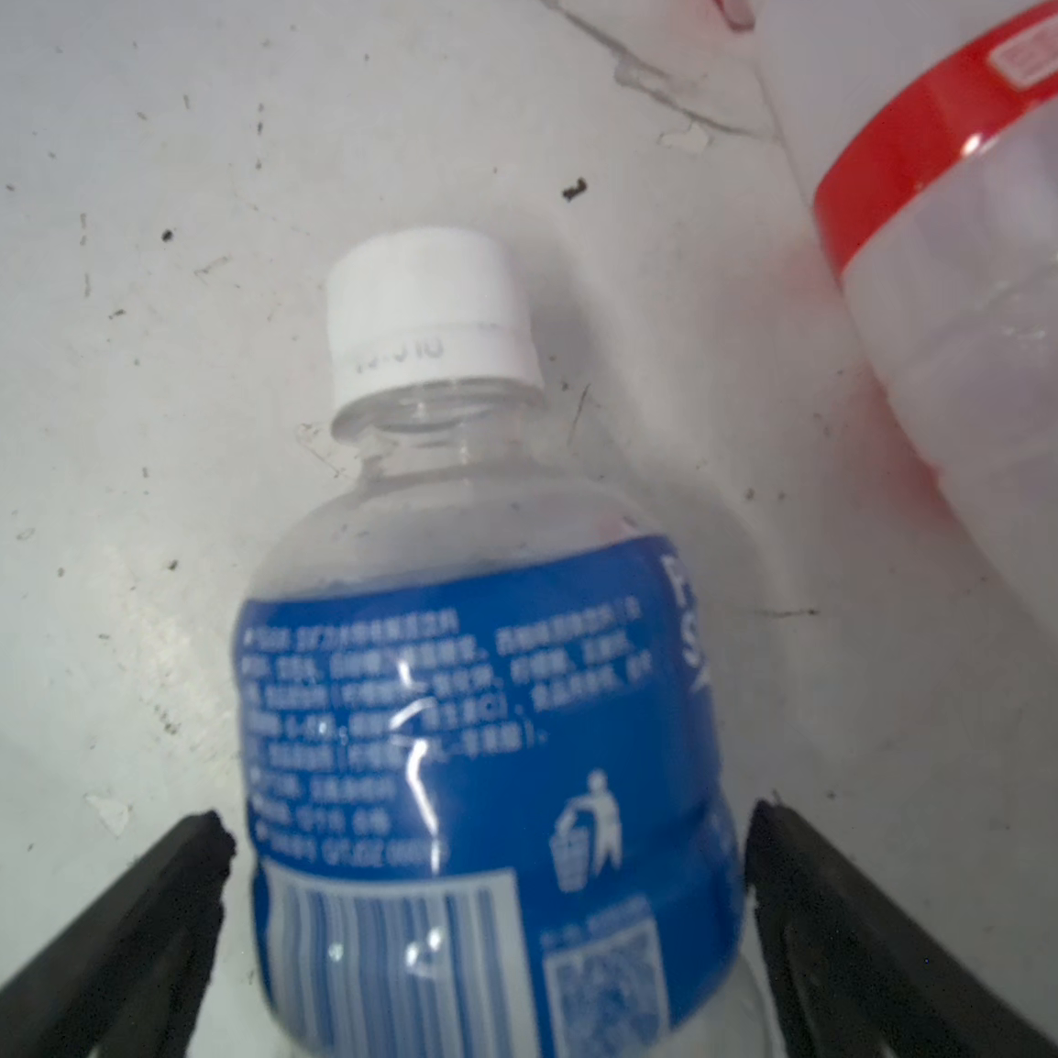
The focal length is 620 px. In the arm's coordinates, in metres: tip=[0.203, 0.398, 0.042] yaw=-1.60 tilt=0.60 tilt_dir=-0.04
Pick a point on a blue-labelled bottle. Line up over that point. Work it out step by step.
Blue-labelled bottle: pixel (500, 876)
Where the gripper would land: (483, 846)
Gap right in the picture ≈ 0.002 m
Gap up in the picture ≈ 0.012 m, after correcting for the viewing angle (in raw pixels, the point is below the landing spot)
Picture right, in the arm's axes = (cos(yaw), sin(yaw)) = (cos(-1.60), sin(-1.60)) = (-0.029, -1.000)
Picture up, in the arm's axes = (-sin(yaw), cos(yaw)) = (1.000, -0.029)
Move = gap right × picture right + gap up × picture up = 0.002 × (-0.029, -1.000) + 0.012 × (1.000, -0.029) = (0.012, -0.002) m
Target = tip + move = (0.203, 0.398) + (0.012, -0.002) = (0.215, 0.396) m
Distance to move = √(0.012² + (-0.002)²) = 0.012 m
Already lined up (within 0.02 m)? 0.012 < 0.02, so yes
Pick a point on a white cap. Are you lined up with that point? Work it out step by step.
White cap: pixel (426, 303)
Where the gripper would land: (483, 846)
Gap right in the picture ≈ -0.008 m
Gap up in the picture ≈ 0.070 m
Picture right, in the arm's axes = (cos(yaw), sin(yaw)) = (cos(-1.60), sin(-1.60)) = (-0.029, -1.000)
Picture up, in the arm's axes = (-sin(yaw), cos(yaw)) = (1.000, -0.029)
Move = gap right × picture right + gap up × picture up = -0.008 × (-0.029, -1.000) + 0.070 × (1.000, -0.029) = (0.070, 0.006) m
Target = tip + move = (0.203, 0.398) + (0.070, 0.006) = (0.273, 0.404) m
Distance to move = √(0.070² + 0.006²) = 0.070 m
Lined up (within 0.02 m)? 0.070 ≥ 0.02, so no
